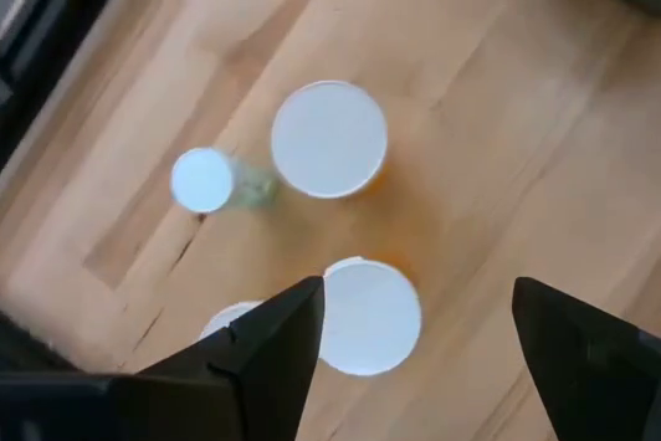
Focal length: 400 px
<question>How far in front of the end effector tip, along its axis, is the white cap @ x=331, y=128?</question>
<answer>6.0 centimetres</answer>
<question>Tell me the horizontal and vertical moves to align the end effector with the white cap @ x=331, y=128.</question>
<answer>3.3 centimetres to the left; 3.8 centimetres up</answer>
